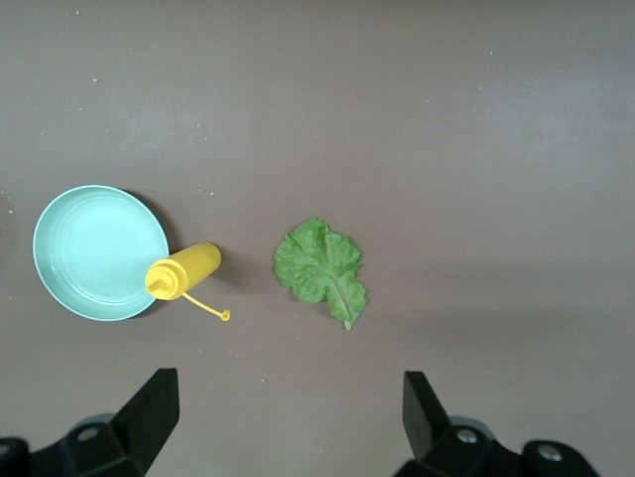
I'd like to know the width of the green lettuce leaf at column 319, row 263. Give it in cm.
14.4 cm.
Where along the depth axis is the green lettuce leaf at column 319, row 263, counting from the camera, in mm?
550 mm.
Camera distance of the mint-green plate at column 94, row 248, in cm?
56.6 cm.
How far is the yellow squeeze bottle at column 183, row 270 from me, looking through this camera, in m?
0.418 m.
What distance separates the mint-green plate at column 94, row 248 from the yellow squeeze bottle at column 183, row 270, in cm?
23.8 cm.
